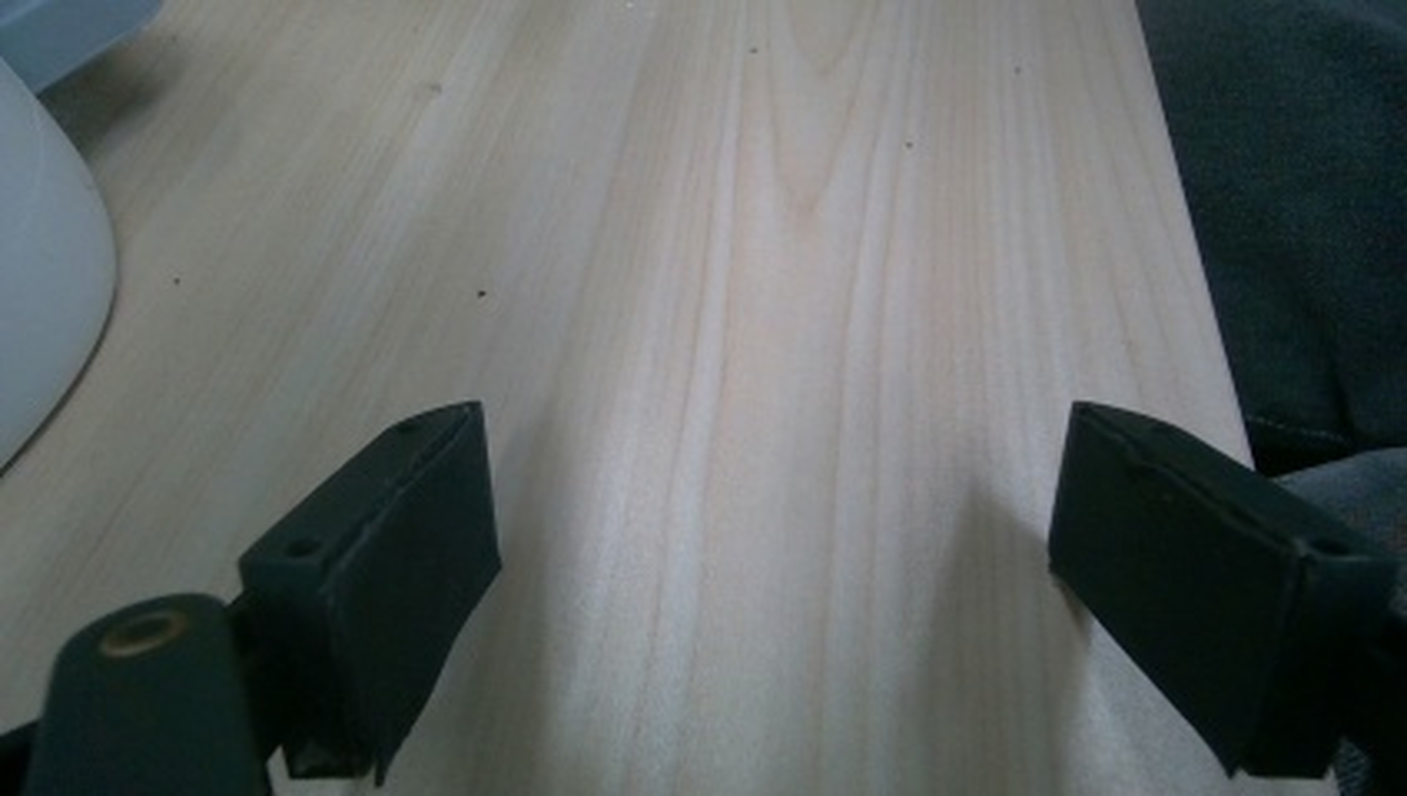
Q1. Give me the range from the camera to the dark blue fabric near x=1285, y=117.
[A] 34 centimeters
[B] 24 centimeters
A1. B

